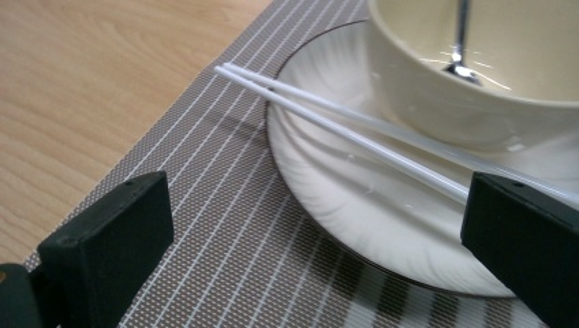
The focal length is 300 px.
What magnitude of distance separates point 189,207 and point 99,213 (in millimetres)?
101

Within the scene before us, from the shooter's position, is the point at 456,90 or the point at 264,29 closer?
the point at 456,90

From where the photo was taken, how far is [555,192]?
0.153 m

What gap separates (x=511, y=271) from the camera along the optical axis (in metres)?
0.074

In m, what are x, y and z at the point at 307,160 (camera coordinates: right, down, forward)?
(0.011, -0.002, 0.166)

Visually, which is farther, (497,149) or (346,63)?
(346,63)

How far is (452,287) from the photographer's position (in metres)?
0.113

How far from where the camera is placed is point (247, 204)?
164mm

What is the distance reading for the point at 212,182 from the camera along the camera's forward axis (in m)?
0.171

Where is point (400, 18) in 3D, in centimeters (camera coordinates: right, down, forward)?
(6.5, -8.4, 17.1)

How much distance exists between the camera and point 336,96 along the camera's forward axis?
198 mm

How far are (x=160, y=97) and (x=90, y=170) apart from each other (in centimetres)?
6.6

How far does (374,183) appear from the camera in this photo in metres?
0.163

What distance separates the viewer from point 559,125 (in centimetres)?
11.7

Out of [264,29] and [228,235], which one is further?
[264,29]

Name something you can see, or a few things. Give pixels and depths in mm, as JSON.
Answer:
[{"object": "cream bowl", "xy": [443, 114], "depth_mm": 126}, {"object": "plate", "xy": [328, 198], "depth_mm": 153}, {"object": "metal spoon", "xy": [460, 41], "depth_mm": 170}]

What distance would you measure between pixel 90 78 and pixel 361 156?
204 mm

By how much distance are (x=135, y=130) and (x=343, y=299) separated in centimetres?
16.0
